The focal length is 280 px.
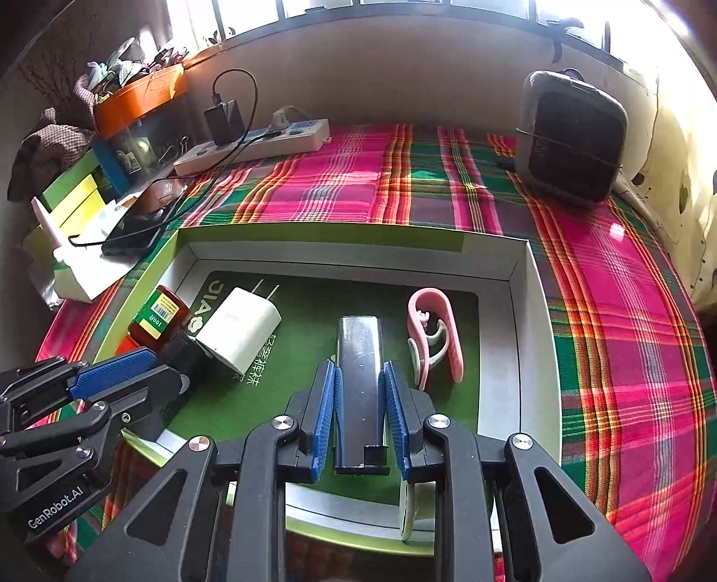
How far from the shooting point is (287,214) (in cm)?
22.4

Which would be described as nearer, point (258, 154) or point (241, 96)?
point (258, 154)

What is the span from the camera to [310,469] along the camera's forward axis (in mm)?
64

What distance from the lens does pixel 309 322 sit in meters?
0.15

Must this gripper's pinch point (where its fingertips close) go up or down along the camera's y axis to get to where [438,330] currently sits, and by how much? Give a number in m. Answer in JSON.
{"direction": "up", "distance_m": 0.022}

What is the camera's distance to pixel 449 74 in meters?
0.30

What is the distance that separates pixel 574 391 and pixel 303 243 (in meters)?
0.18

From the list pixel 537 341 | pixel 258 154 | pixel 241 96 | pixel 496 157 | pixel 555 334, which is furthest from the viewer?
pixel 241 96

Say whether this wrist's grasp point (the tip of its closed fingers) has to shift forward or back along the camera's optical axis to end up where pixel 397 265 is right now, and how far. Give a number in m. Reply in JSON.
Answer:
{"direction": "forward", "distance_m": 0.032}

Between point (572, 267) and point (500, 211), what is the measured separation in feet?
0.26

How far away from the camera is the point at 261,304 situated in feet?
0.46

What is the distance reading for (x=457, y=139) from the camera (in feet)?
1.03

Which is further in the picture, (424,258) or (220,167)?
(220,167)

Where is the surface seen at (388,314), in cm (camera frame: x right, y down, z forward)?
(1.7, 0.8, 15.0)

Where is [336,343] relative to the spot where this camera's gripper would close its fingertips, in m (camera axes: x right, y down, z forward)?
(-0.011, -0.015, 0.005)

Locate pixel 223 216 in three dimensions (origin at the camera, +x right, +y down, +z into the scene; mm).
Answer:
(-127, -81, 234)

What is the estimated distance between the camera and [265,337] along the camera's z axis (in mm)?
143

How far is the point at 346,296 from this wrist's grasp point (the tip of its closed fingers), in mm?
51

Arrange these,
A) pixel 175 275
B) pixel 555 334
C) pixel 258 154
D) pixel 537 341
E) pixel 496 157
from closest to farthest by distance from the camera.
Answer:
pixel 537 341, pixel 555 334, pixel 175 275, pixel 496 157, pixel 258 154

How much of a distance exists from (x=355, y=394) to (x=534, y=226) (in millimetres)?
198

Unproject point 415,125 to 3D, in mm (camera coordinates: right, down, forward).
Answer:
(89, -267, 355)

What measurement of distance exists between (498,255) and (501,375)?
0.07 metres

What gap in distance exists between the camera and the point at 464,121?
350mm

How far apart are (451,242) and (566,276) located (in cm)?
10.2

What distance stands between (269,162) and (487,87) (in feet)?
1.14

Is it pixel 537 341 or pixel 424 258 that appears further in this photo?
pixel 424 258

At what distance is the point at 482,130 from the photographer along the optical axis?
340mm
